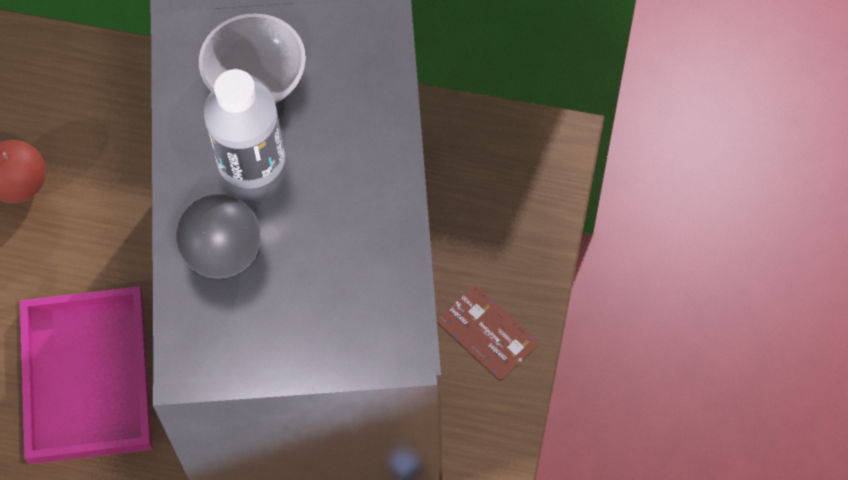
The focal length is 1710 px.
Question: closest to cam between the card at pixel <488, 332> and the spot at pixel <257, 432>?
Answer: the spot at pixel <257, 432>

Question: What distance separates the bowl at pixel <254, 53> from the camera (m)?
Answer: 1.44 m

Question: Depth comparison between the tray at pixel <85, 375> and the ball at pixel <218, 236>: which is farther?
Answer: the tray

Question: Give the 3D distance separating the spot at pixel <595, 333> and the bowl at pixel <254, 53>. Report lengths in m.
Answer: 1.25 m

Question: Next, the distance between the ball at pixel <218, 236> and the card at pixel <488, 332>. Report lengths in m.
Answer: 0.41 m

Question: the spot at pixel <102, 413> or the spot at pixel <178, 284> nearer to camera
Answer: the spot at pixel <178, 284>

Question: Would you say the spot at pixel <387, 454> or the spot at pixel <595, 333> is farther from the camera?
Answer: the spot at pixel <595, 333>

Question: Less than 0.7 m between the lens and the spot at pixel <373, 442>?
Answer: nope

